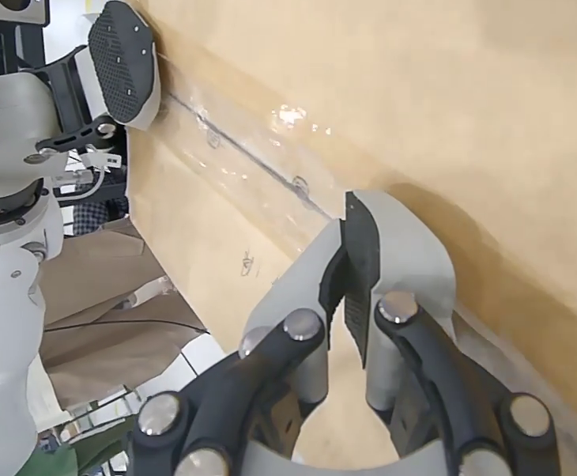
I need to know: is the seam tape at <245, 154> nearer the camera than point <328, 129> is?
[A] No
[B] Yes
A
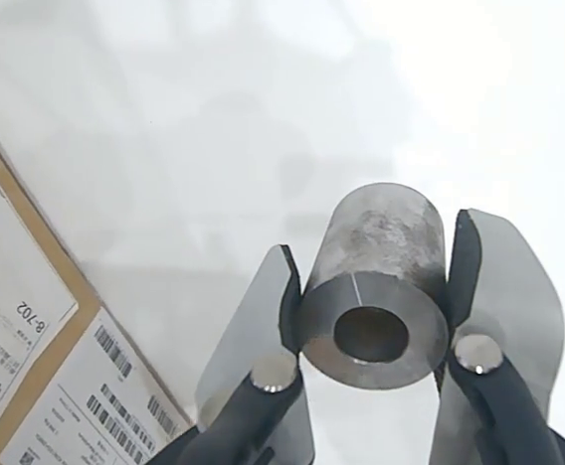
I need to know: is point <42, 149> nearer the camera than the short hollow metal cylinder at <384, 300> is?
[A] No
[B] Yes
A
